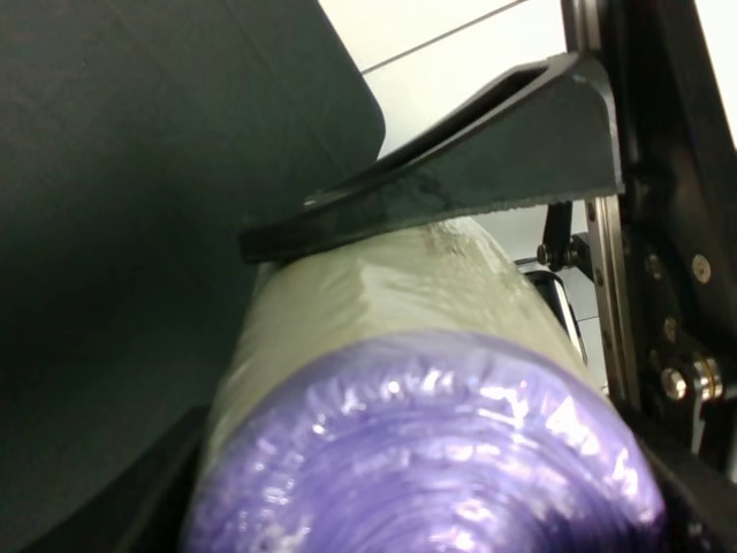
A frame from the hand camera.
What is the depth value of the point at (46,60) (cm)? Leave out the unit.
37.1
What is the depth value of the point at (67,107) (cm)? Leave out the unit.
37.6
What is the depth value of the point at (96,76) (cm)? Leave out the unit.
39.5
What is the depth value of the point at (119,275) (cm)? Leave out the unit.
38.1
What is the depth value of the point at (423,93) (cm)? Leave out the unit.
66.4
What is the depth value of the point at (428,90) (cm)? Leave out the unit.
66.1
